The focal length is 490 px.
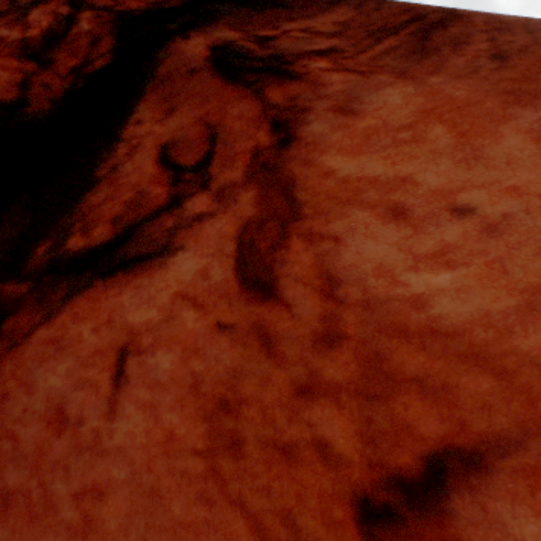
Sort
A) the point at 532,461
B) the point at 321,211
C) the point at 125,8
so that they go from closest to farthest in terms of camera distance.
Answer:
the point at 532,461 → the point at 321,211 → the point at 125,8

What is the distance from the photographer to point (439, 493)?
8.26ft

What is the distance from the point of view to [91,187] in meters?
4.44

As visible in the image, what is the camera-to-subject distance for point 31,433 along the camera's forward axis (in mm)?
3403

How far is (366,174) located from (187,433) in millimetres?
2140

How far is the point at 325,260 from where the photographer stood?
3266 millimetres

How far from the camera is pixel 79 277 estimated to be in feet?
13.0

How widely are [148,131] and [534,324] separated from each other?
3.47m

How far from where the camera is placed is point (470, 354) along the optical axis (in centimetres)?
279

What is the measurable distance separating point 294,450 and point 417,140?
231 centimetres

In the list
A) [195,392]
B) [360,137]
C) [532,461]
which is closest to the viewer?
[532,461]

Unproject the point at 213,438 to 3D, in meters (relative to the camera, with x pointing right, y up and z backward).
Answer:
(-0.36, -1.01, -2.97)

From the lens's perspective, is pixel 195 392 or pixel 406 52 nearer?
pixel 195 392

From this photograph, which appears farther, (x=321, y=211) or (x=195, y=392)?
(x=321, y=211)

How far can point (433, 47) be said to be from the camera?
4208 mm

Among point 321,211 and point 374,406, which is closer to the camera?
point 374,406

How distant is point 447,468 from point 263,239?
1777 mm

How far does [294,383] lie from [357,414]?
1.31 ft

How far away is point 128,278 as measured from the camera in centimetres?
375

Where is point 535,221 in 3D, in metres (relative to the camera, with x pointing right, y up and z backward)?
(1.59, 0.31, -3.16)

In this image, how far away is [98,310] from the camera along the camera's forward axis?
371cm

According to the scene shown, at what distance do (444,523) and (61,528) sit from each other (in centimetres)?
224

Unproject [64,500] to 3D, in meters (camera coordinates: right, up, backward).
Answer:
(-1.35, -1.49, -3.08)
